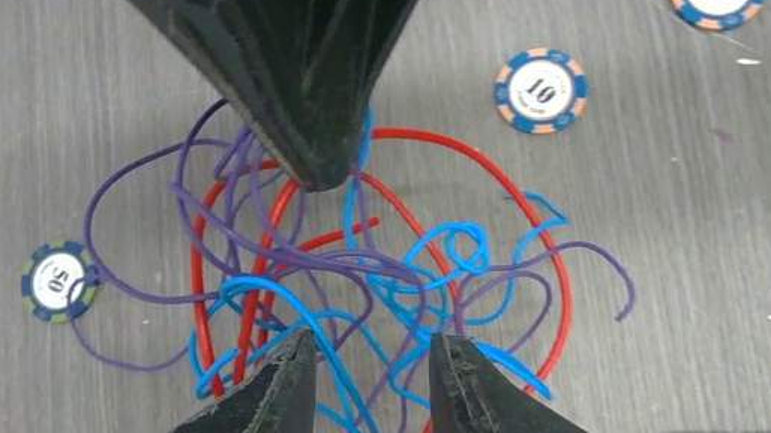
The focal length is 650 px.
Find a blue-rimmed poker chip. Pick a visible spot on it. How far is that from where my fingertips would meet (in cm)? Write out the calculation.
Where the fingertips would meet: at (380, 346), depth: about 14.9 cm
Blue-rimmed poker chip: at (60, 271), depth: about 31.0 cm
Forward = object depth - fingertip depth = 31.0 - 14.9 = 16.1 cm
Right of the fingertips: about -15.7 cm
Down from the fingertips: about -1.6 cm
Distance = sqrt(forward^2 + right^2 + down^2) = sqrt(16.1^2 + (-15.7)^2 + (-1.6)^2) = 22.5 cm
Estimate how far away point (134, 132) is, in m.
0.318
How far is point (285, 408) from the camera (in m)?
0.099
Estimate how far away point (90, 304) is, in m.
0.308
